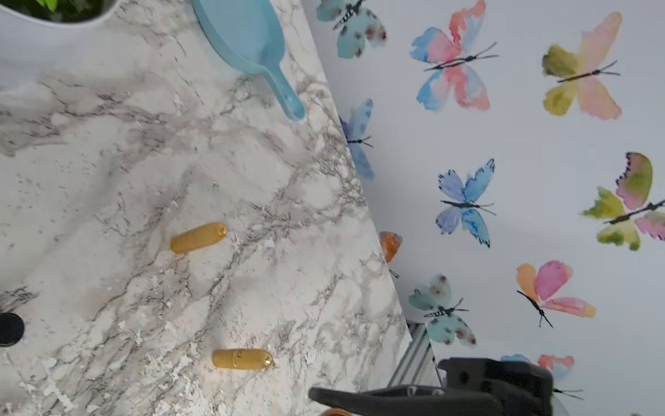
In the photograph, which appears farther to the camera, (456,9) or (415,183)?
(415,183)

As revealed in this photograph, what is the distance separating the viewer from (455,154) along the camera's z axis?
724 millimetres

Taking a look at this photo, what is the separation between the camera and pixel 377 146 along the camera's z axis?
30.62 inches

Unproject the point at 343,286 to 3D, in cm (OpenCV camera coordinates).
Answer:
(1.3, 11.8, 60.0)

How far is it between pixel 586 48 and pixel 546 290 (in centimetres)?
34.9

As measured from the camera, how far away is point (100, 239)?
29.2 cm

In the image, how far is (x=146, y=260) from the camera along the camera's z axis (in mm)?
325

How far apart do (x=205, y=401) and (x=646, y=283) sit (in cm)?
66.6

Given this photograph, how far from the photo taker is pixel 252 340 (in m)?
0.41

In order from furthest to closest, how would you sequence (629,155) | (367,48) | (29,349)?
(367,48), (629,155), (29,349)

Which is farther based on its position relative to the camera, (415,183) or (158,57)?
(415,183)

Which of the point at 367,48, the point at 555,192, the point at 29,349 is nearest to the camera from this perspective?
the point at 29,349

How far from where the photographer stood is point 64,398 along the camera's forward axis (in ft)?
0.79

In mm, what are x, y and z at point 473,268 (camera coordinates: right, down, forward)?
(251, 110, 760)

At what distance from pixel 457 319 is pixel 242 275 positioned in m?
0.53

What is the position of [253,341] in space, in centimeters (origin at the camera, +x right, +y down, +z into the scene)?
(-9.1, 14.4, 41.6)

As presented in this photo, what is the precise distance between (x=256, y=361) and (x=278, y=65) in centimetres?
36.5

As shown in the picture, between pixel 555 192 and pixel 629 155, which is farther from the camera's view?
pixel 555 192

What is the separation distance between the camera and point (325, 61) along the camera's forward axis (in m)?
0.77

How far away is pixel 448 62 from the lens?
69.3cm

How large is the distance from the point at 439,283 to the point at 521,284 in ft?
0.44

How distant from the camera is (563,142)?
25.94 inches

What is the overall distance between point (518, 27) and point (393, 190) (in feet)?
0.97
